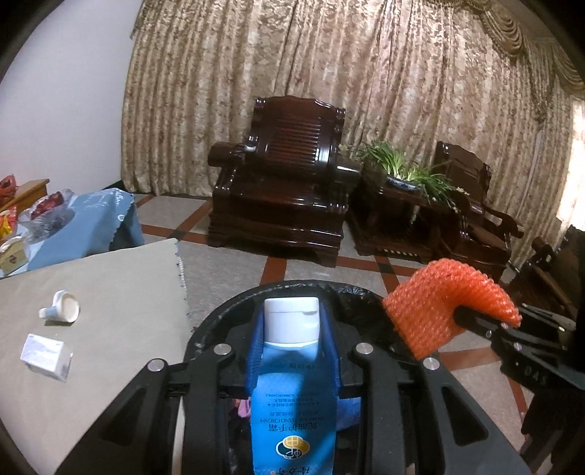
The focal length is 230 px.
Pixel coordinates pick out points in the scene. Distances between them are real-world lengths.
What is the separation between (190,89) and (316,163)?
4.502ft

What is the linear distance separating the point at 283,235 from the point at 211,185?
1.159 m

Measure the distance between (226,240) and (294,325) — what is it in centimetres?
134.4

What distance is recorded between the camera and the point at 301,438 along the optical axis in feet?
0.264

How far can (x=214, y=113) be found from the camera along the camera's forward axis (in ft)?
5.373

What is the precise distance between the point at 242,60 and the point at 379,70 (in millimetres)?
1140

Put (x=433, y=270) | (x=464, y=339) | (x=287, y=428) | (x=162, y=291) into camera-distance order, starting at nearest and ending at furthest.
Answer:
(x=287, y=428) < (x=433, y=270) < (x=162, y=291) < (x=464, y=339)

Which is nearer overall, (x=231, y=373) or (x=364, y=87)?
(x=231, y=373)

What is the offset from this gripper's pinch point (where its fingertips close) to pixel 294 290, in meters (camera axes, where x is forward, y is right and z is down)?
(0.235, 0.003, 0.033)

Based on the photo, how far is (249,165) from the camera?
1.580 metres

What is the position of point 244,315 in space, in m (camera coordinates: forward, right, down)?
(0.323, -0.072, 0.099)

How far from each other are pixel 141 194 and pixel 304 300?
2.525 meters

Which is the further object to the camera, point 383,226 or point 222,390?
point 383,226

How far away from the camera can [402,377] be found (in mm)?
65

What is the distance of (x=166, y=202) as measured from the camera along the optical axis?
1.816 metres

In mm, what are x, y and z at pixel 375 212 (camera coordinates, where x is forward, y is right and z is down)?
(1367, 535, -234)

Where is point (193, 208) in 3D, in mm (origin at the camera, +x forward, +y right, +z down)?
(1782, -850, -354)

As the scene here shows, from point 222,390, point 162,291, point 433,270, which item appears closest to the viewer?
point 222,390

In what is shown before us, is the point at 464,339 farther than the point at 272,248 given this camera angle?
No

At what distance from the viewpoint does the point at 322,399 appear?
90 millimetres

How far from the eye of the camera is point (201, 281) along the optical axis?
3.499 feet

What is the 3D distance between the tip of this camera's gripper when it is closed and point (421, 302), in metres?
0.100

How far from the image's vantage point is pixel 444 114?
1.378 metres

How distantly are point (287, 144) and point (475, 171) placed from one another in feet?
5.792

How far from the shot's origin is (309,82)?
1.417 metres

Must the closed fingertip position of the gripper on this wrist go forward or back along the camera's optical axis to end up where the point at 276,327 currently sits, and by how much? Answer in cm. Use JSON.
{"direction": "back", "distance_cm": 3.2}

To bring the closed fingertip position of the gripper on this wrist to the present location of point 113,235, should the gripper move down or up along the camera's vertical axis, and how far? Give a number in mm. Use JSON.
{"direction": "up", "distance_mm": 88}
